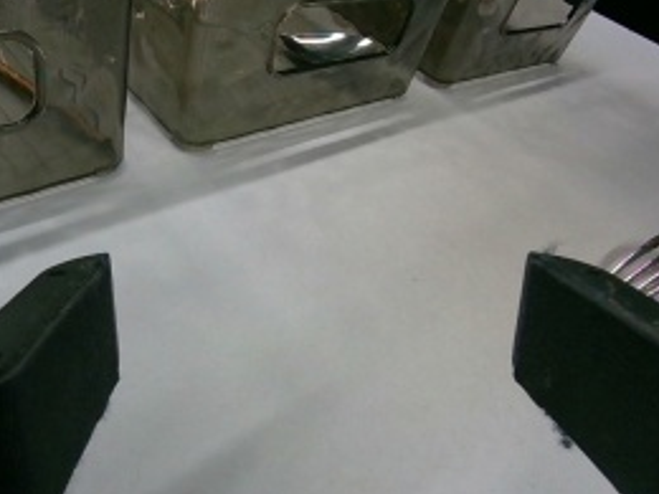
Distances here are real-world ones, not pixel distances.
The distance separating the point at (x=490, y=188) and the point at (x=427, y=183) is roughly 0.035 m.
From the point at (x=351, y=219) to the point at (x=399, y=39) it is 0.102 m.
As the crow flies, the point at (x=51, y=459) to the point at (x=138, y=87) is 0.196 m.
